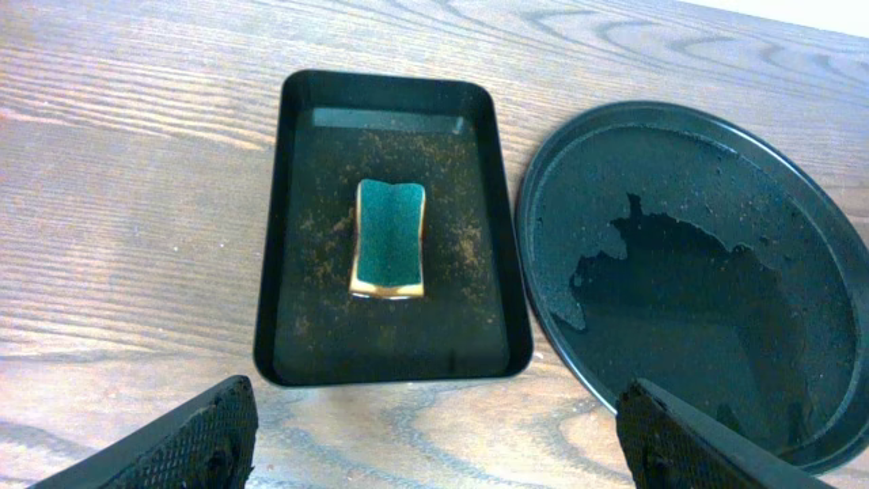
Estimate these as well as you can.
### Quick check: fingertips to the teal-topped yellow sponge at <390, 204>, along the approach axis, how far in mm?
255 mm

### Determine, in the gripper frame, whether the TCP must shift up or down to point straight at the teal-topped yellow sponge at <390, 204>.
Down

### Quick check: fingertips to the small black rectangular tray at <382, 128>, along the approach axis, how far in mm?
348 mm

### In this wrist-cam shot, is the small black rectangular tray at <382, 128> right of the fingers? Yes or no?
No

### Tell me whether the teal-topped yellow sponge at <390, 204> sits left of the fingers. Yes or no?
Yes

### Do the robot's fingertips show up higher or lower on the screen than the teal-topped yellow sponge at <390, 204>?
Lower

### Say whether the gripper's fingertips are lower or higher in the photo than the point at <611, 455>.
Higher

